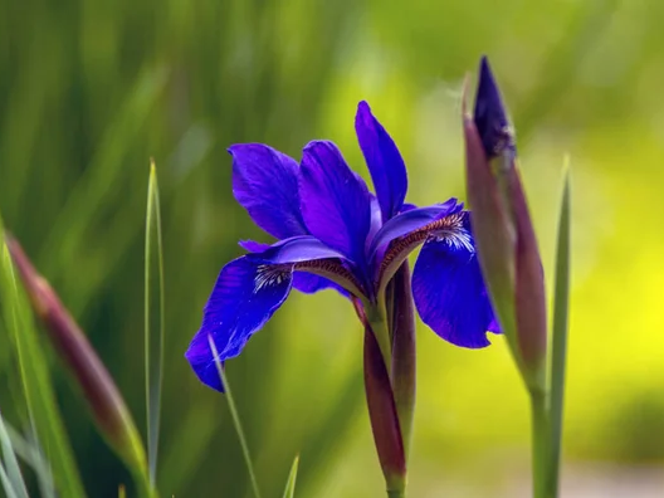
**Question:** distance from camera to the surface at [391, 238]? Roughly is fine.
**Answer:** Depth: 13 in.

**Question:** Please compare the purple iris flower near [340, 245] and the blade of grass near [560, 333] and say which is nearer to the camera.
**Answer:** The blade of grass, by the look of it.

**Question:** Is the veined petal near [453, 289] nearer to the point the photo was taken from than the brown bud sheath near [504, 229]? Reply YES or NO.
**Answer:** NO

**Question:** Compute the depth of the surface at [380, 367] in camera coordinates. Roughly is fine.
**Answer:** Its depth is about 12 in.

